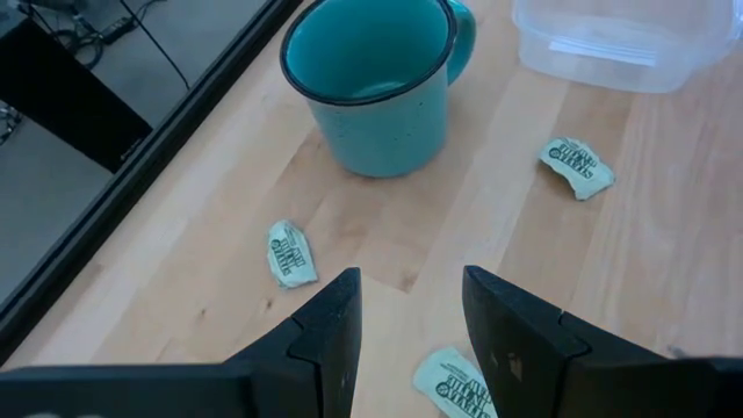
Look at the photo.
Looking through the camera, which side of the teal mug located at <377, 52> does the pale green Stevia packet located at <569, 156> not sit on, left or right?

left

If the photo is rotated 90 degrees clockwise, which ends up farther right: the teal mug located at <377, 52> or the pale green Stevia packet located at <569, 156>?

the teal mug

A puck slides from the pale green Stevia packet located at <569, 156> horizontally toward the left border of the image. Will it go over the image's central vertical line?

yes

